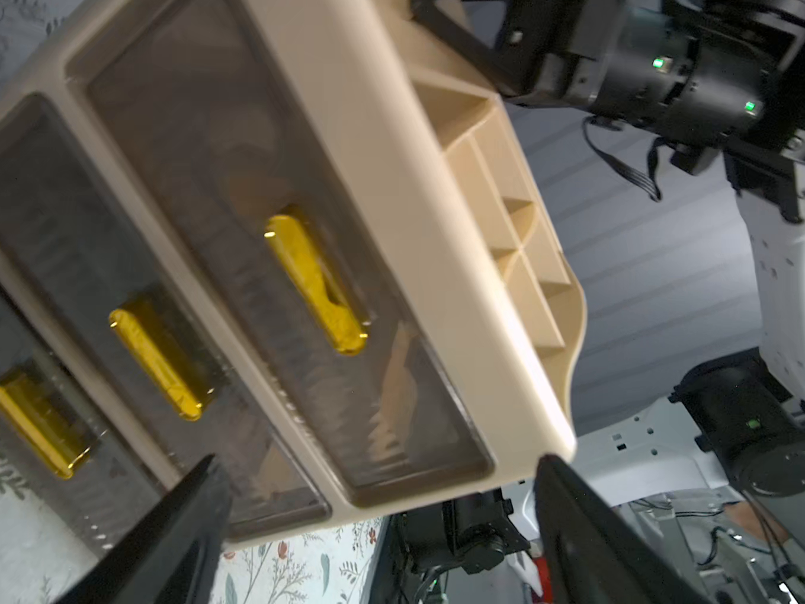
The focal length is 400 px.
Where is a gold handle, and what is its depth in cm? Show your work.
Pixel: (291, 242)
Edge pixels: (275, 215), (359, 351)
Apparent size = √((359 − 275)² + (351 − 215)²) = 160 px
Real size ≈ 5.1 cm
Distance from the camera = focal length × real size / apparent size = 400 × 5.1 / 160 = 12.7 cm
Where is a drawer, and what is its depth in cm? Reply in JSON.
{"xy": [26, 182], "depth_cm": 14.5}
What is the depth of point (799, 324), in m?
0.267
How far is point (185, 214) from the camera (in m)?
0.136
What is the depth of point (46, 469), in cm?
19.9
